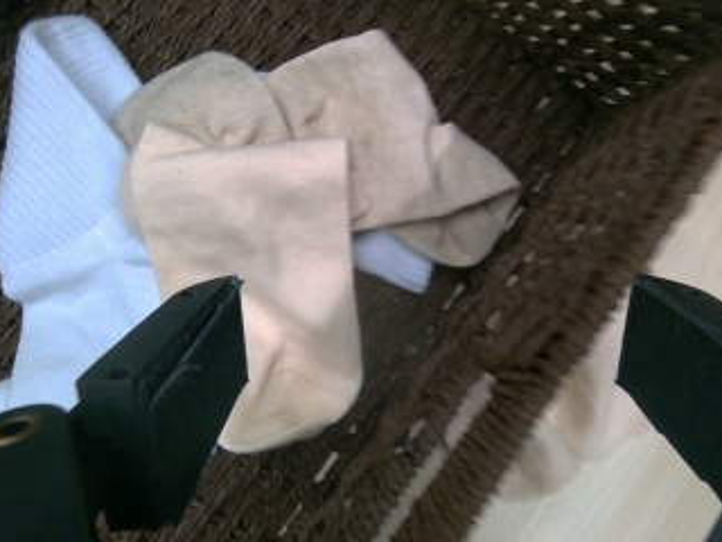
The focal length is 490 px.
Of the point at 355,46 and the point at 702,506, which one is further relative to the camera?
the point at 702,506

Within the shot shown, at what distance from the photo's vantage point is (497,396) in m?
0.138

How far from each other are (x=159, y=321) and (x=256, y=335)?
5.20 inches

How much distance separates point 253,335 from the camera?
21.0 centimetres

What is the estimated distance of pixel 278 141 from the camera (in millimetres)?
203

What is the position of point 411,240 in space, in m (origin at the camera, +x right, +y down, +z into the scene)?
(0.023, -0.013, 0.215)

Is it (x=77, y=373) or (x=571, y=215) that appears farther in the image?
(x=77, y=373)

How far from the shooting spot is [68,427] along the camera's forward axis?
6.3 cm

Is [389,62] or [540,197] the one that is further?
[540,197]

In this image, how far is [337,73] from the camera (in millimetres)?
210

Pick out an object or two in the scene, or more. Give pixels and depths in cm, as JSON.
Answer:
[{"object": "white sock", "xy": [55, 213], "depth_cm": 19.7}]

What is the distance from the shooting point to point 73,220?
20.0 cm

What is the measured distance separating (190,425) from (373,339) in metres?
0.154

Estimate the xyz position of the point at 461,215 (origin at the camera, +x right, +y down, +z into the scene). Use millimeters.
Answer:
(45, -25, 216)

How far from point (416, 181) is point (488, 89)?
78 mm

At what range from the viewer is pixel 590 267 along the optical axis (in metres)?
0.144

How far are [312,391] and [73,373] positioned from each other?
0.096 metres

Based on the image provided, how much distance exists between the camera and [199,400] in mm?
79
